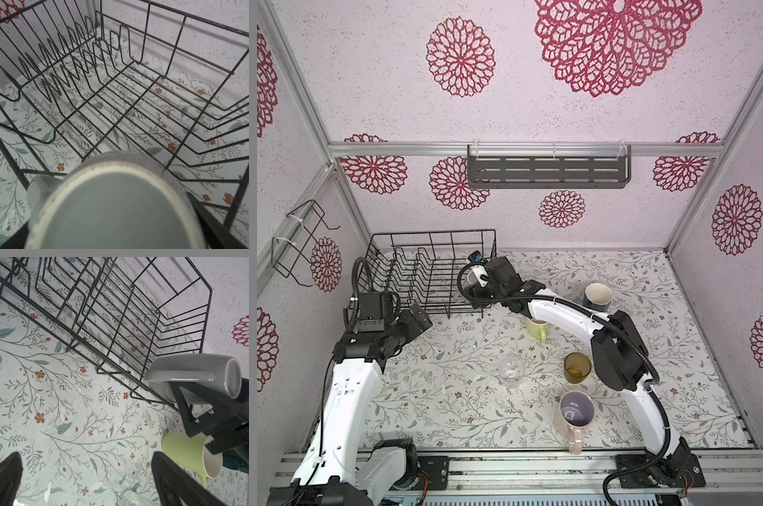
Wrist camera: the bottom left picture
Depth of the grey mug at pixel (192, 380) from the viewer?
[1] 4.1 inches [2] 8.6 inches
[2]
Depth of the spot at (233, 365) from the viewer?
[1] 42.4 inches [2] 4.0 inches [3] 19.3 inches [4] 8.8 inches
[4]
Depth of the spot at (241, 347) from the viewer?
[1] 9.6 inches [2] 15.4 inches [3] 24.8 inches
[3]
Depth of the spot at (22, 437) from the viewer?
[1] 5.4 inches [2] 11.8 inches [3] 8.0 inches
[3]
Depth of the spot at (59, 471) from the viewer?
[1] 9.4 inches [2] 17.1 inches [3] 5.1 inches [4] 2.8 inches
[1]
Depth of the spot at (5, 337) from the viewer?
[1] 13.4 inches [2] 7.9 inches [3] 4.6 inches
[2]
